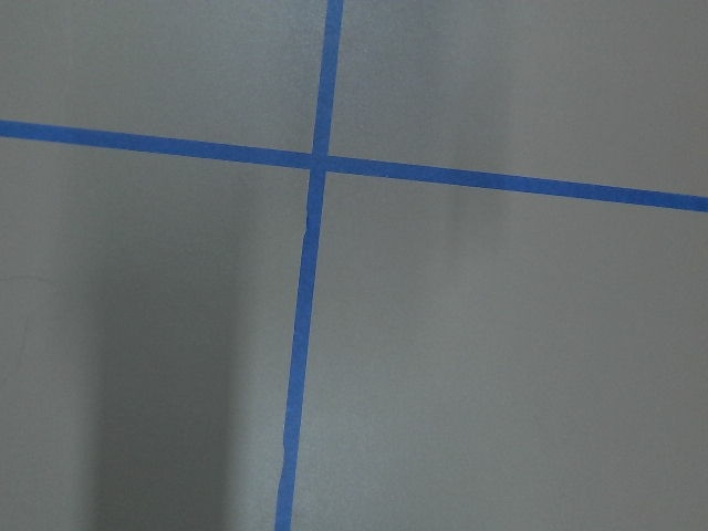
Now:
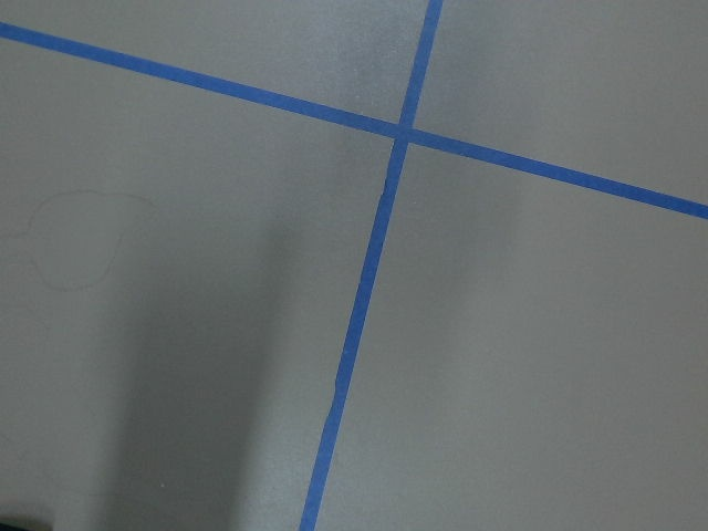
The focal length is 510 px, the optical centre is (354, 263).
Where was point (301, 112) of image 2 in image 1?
[201, 155]
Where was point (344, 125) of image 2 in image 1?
[251, 163]
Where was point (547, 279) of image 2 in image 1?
[496, 298]
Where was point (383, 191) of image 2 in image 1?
[305, 231]
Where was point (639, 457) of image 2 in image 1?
[614, 469]
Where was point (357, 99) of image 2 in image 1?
[262, 130]
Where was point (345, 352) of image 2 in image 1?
[289, 409]
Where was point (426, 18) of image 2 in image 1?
[326, 25]
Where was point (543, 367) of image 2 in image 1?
[503, 393]
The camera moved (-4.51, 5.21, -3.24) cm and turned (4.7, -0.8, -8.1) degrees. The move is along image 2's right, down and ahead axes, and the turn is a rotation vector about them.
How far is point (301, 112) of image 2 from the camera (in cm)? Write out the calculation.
Same point in image 1: (201, 155)
Lens distortion: small
Corrected for the turn = (201, 155) rotated by (-4.7, 0.8, 8.1) degrees = (224, 179)
Shift in x = 224 - 301 = -77 px
Pixels from centre = 224 - 354 = -130 px
Depth = (focal length · move right - pixels from centre · move ahead) / shift = (510 · (-4.51) - (-130) · (-3.24)) / (-77) = (-2300.1 - 421.2) / (-77) = -2721.3 / (-77) = 35.3 cm
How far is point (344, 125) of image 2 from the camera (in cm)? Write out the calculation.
Same point in image 1: (251, 163)
Lens distortion: small
Corrected for the turn = (251, 163) rotated by (-4.7, 0.8, 8.1) degrees = (272, 193)
Shift in x = 272 - 344 = -72 px
Pixels from centre = 272 - 354 = -82 px
Depth = (focal length · move right - pixels from centre · move ahead) / shift = (510 · (-4.51) - (-82) · (-3.24)) / (-72) = (-2300.1 - 265.68) / (-72) = -2565.78 / (-72) = 35.6 cm
